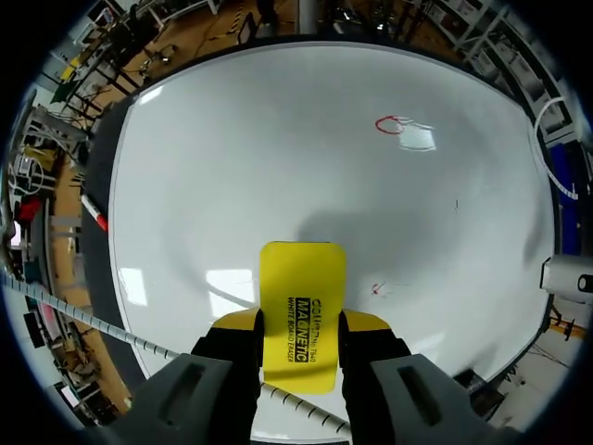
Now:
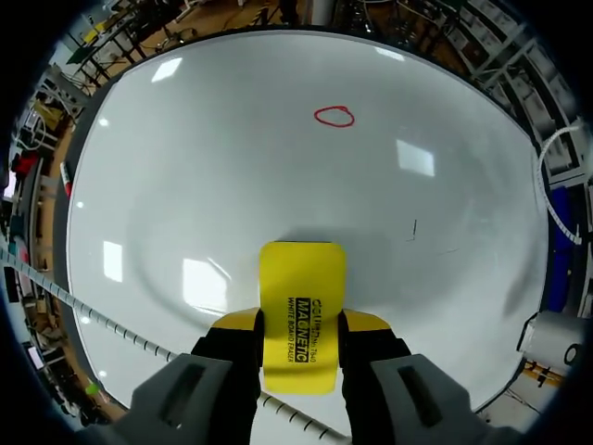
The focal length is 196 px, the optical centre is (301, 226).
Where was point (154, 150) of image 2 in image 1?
[228, 165]
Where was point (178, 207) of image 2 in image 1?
[278, 215]
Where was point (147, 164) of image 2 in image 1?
[224, 179]
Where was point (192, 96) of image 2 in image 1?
[253, 110]
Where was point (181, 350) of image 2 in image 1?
hidden
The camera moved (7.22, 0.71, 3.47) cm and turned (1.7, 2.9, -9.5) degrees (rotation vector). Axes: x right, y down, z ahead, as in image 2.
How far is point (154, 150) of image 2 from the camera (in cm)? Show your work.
In image 1: (228, 165)
Lens distortion: too large to triangulate
Depth by eye ≈ 13.9 cm
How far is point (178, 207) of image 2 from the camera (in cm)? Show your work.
In image 1: (278, 215)
Lens distortion: too large to triangulate
Depth by eye ≈ 13.5 cm
